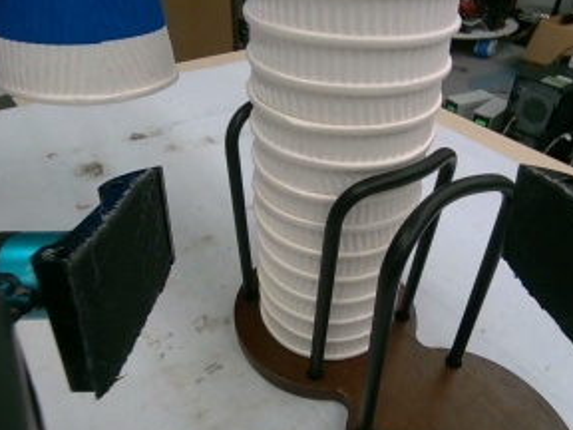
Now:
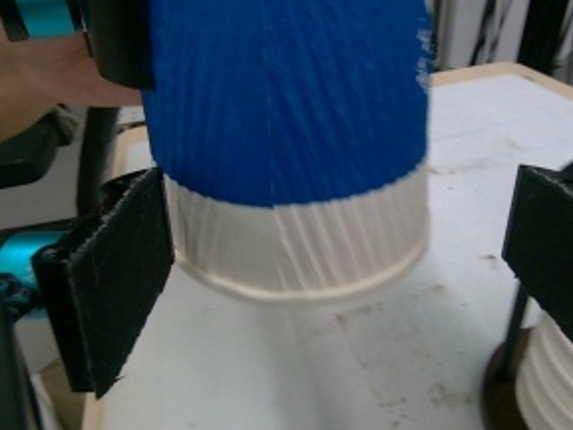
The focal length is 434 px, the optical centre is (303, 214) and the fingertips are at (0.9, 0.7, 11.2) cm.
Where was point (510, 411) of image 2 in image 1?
[256, 321]
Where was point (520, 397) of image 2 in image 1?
[260, 308]
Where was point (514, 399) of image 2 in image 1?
[259, 312]
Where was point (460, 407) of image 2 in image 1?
[219, 328]
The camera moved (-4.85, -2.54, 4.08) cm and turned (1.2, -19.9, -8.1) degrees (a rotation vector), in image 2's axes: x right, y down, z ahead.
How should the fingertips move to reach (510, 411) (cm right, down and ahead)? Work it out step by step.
Same point in image 1: (256, 321)
Lens distortion: small
Without the rotation = (256, 321) rotated by (-1.2, 19.9, 8.1) degrees = (393, 336)
Disparity in x = 393 - 510 = -117 px
Pixels from centre = 393 - 303 = 90 px
Depth = (focal length * move right - pixels from centre * move ahead) / disparity = (434 * (-4.85) - 90 * 4.08) / (-117) = (-2104.9 - 367.2) / (-117) = -2472.1 / (-117) = 21.1 cm
Right of the camera = (x - centre x) * depth / focal length = (510 - 303) * 21.1 / 434 = 10.1 cm
Down from the camera = (y - centre y) * depth / focal length = (411 - 214) * 21.1 / 434 = 9.6 cm
From the fingertips = (right, down, depth) - fingertips = (10.1, 9.6, 21.1) - (0.9, 0.7, 11.2) = (9.2, 8.9, 9.9) cm
If I closed now, would that point be between the fingertips? no
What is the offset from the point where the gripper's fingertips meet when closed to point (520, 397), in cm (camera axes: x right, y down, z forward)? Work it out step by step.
Same point in image 1: (260, 308)
Lens distortion: small
Without the rotation = (260, 308) rotated by (-1.2, 19.9, 8.1) degrees = (399, 323)
Disparity in x = 399 - 520 = -121 px
Pixels from centre = 399 - 303 = 96 px
Depth = (focal length * move right - pixels from centre * move ahead) / disparity = (434 * (-4.85) - 96 * 4.08) / (-121) = (-2104.9 - 391.68) / (-121) = -2496.58 / (-121) = 20.6 cm
Right of the camera ≈ 10.4 cm
Down from the camera ≈ 8.8 cm
From the fingertips = (right, down, depth) - fingertips = (10.4, 8.8, 20.6) - (0.9, 0.7, 11.2) = (9.5, 8.1, 9.4) cm
If I closed now, would that point be between the fingertips? no
